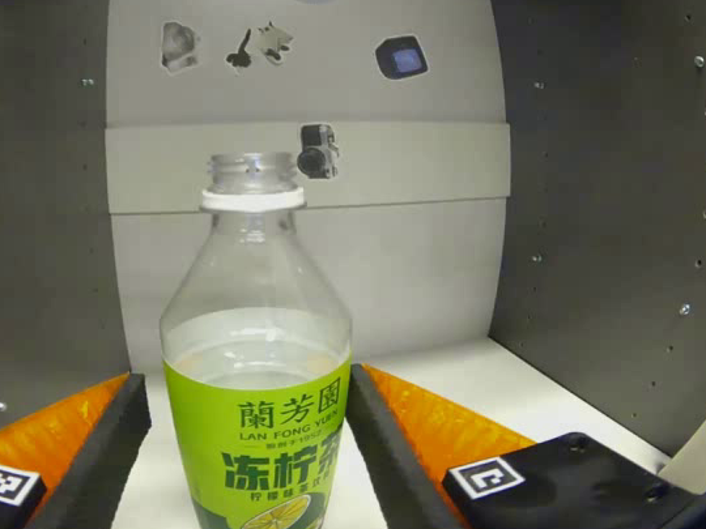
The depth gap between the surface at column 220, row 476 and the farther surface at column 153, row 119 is 13.5 cm.
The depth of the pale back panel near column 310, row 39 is 28.0 cm.
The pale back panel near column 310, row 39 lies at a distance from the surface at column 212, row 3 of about 8.7 cm.
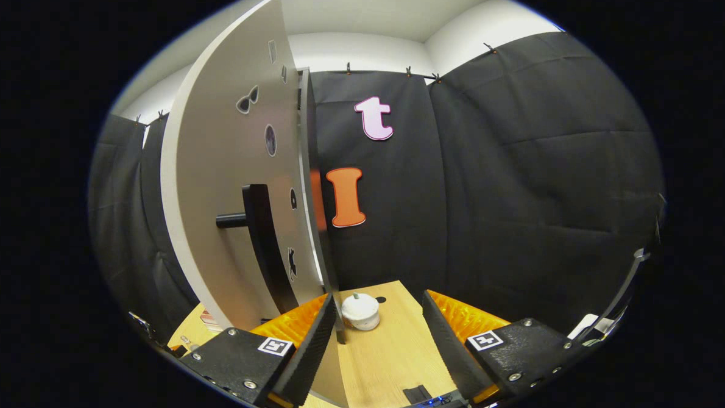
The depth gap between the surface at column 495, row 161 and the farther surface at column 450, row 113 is 19.4 cm.
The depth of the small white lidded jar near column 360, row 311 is 57.0 cm.
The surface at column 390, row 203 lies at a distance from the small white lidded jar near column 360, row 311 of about 63.7 cm.
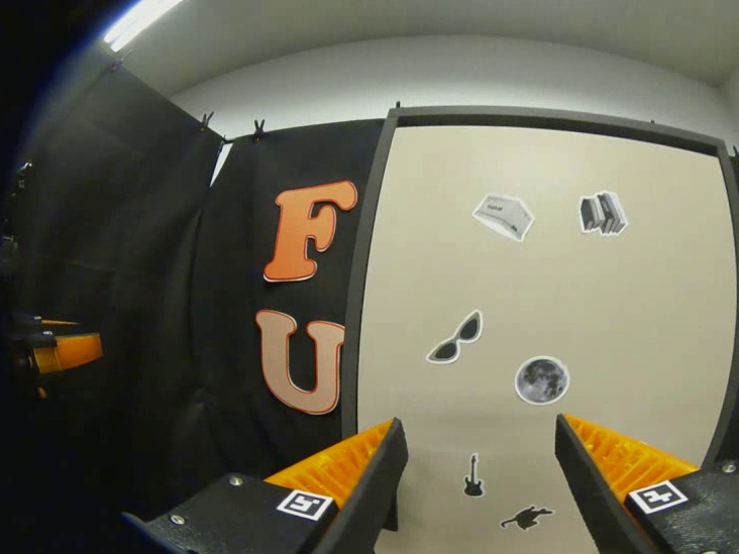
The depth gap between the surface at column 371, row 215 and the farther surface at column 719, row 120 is 28.9 cm.
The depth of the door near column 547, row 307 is 23.1 cm.
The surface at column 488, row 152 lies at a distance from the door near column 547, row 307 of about 17.5 cm.
